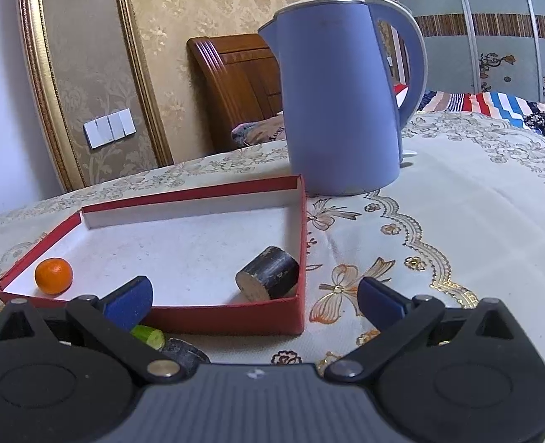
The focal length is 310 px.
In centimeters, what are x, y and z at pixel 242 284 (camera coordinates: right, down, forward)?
(-2.1, 4.5, 22.1)

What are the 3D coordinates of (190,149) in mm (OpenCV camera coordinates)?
(-330, -290, 1199)

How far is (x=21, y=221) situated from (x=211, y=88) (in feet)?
3.07

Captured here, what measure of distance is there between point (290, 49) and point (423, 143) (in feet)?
0.93

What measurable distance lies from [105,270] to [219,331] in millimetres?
177

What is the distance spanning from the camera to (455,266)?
212mm

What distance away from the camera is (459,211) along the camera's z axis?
10.85 inches

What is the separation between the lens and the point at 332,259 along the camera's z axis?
25.7cm

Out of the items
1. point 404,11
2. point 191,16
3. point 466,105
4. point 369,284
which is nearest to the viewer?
point 369,284

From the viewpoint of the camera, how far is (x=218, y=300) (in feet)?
0.77

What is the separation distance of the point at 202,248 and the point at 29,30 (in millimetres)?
955

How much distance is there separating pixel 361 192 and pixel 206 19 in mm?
1211

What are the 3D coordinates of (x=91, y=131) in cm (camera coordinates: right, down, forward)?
(-58.6, -28.6, 86.1)

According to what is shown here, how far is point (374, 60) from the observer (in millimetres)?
313

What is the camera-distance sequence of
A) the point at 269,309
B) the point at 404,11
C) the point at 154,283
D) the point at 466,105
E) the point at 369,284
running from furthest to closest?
the point at 466,105
the point at 404,11
the point at 154,283
the point at 269,309
the point at 369,284

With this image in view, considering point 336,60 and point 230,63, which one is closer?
point 336,60

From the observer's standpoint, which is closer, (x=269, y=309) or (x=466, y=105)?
(x=269, y=309)

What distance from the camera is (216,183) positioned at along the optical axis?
1.557ft

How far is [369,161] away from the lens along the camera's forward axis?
348mm

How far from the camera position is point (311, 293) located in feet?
0.75

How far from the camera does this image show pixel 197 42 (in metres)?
1.07

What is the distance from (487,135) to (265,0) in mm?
1409

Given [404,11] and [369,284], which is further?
[404,11]
